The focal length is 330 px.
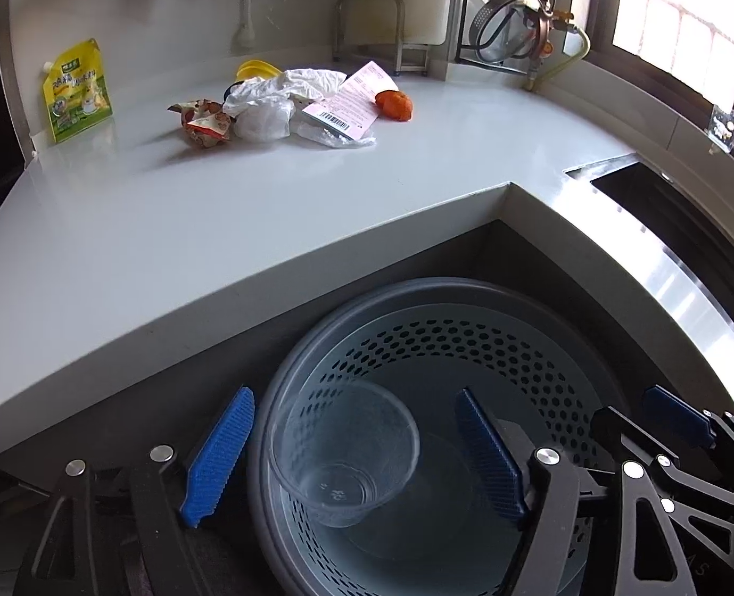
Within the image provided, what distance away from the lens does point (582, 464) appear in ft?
0.669

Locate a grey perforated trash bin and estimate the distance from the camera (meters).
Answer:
(526, 352), 0.259 meters

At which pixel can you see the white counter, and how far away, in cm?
(153, 224), 16.7 cm

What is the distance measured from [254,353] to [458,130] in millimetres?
286

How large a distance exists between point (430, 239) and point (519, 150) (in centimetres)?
17.5

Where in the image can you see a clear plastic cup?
[345,458]

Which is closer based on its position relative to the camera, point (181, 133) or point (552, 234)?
point (552, 234)

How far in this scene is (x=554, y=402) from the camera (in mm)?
249

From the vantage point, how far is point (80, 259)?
0.144 metres

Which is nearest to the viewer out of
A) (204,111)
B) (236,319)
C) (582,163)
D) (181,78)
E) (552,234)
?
(236,319)

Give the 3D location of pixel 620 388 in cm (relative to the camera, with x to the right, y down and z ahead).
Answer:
(19.8, 6.8, 19.0)

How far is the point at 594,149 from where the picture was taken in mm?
364

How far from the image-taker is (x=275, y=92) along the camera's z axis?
0.221 meters

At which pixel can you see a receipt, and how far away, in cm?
(350, 102), 28.2 cm

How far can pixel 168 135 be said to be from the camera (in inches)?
10.70

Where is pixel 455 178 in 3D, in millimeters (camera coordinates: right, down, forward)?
(64, -87, 220)

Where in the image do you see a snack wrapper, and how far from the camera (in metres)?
(204, 123), 0.218 metres

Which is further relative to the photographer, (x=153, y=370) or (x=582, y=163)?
(x=582, y=163)

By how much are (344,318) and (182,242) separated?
0.365ft

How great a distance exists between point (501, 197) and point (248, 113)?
21.3 cm

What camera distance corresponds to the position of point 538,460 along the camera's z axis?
0.211 ft

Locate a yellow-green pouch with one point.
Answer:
[76, 89]

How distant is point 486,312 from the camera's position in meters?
0.253
